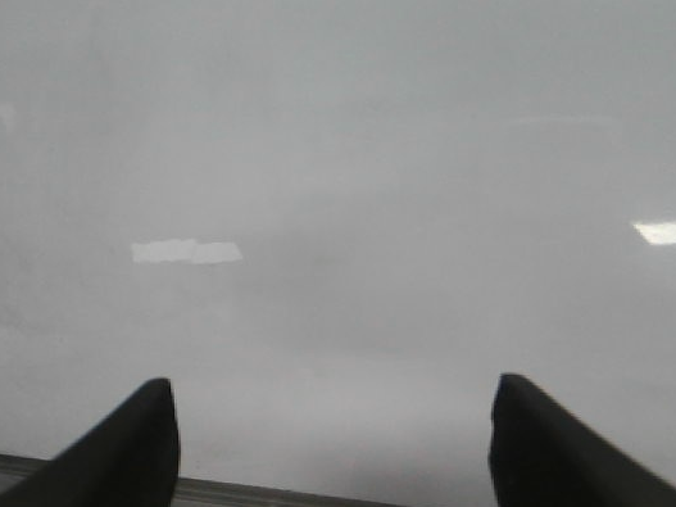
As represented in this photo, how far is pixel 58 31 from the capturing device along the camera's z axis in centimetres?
23.6

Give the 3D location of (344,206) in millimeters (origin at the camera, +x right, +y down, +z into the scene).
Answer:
(2, -16, 211)

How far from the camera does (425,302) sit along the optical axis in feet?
0.681

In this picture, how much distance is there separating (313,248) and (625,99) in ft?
0.348

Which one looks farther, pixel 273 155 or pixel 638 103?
pixel 273 155

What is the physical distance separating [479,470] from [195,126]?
0.153 meters

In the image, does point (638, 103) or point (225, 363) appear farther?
point (225, 363)

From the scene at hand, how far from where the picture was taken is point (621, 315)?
188 millimetres

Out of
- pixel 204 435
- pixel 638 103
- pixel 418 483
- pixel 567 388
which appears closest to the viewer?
pixel 638 103

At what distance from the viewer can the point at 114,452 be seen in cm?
8.6

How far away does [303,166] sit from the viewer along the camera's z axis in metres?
0.213

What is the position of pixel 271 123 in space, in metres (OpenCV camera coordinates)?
(-0.023, -0.044, 0.214)

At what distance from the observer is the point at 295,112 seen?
0.210 meters

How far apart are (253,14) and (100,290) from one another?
0.402 ft

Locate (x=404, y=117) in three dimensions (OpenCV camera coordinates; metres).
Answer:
(0.021, -0.043, 0.199)

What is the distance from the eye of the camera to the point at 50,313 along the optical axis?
0.262 metres

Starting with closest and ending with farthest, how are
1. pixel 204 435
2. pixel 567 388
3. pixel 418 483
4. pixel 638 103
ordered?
pixel 638 103
pixel 567 388
pixel 418 483
pixel 204 435

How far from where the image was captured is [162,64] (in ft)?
0.734

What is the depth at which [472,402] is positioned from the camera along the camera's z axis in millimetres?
208

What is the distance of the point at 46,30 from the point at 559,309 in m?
0.208

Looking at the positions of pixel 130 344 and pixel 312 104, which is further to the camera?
pixel 130 344

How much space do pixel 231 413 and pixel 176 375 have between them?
1.06 inches

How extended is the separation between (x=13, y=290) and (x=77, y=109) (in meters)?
0.084
